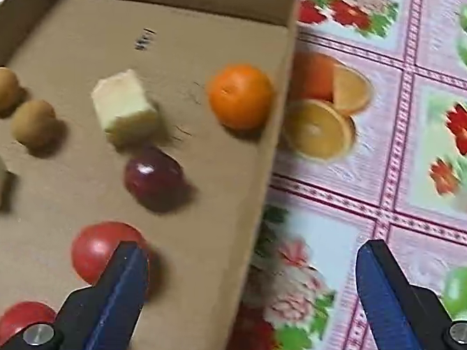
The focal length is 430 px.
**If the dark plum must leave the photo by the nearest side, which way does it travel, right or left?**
Left

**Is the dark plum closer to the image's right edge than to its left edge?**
No

